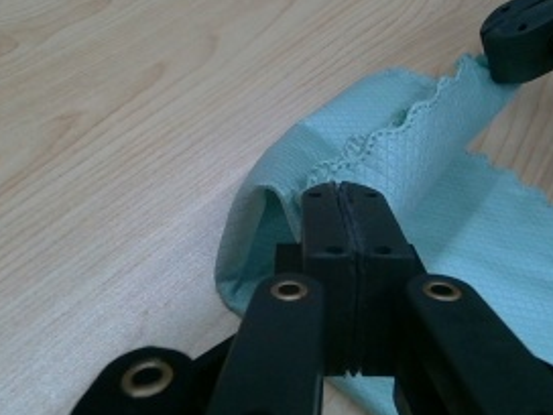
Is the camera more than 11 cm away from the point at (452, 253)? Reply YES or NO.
YES

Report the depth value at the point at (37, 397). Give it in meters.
0.135 m

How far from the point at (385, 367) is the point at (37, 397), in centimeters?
10.9 cm

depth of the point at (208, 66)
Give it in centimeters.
21.5 cm

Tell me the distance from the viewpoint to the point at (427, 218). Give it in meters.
0.177 m

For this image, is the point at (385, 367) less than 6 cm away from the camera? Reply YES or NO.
NO

